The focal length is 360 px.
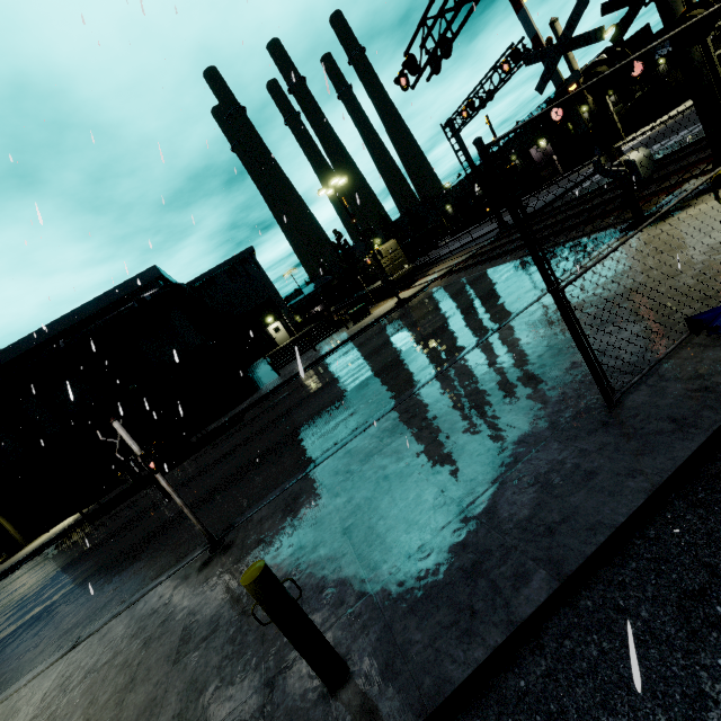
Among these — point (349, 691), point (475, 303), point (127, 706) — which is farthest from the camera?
point (475, 303)

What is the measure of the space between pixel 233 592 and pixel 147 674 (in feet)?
4.03

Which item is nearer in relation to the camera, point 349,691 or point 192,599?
point 349,691

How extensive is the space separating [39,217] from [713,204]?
447 inches

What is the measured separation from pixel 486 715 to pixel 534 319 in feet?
22.0

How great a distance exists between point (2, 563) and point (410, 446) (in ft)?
97.7

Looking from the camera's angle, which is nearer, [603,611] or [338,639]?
[603,611]

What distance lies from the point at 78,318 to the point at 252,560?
78.9 ft

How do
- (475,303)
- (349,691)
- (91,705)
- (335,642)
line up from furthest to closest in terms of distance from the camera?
(475,303), (91,705), (335,642), (349,691)

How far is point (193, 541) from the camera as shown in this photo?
819cm

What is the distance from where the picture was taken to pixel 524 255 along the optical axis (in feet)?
51.0

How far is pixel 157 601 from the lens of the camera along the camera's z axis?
5.99 m

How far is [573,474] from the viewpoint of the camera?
11.2 ft

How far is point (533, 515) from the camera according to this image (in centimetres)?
327

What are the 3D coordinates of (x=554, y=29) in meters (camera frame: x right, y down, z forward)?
(4.42, -7.52, 8.20)

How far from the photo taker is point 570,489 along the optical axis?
3.29 m

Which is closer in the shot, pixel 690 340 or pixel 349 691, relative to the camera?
pixel 349 691

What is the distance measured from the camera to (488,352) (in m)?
7.38

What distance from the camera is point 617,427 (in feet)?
11.9

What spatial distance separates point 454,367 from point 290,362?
2541cm

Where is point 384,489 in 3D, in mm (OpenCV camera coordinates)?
(339, 1806, 5047)

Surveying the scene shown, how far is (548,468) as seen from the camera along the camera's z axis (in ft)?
12.0

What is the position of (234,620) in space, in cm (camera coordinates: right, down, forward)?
(-152, 315, 438)
